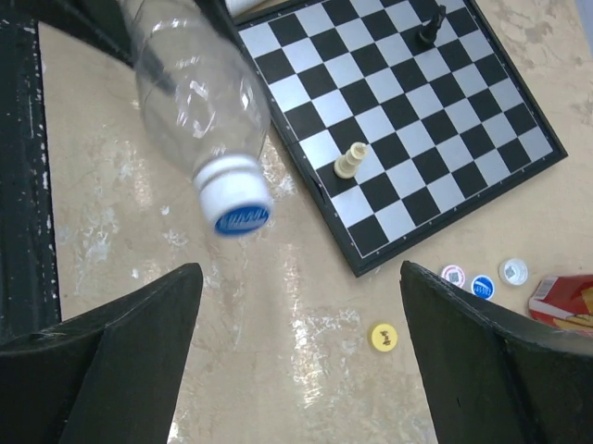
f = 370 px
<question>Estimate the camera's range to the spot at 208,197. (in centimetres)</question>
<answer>I'd estimate 15 cm.</answer>
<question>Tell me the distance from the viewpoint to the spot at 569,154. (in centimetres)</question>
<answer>47 cm from the camera.</answer>
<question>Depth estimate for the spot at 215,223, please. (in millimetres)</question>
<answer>Around 148 mm.</answer>
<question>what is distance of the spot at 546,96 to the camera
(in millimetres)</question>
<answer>That's 483 mm.</answer>
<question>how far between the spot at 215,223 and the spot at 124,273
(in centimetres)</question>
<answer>Just about 26 cm.</answer>
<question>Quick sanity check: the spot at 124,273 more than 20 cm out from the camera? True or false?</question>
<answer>true</answer>
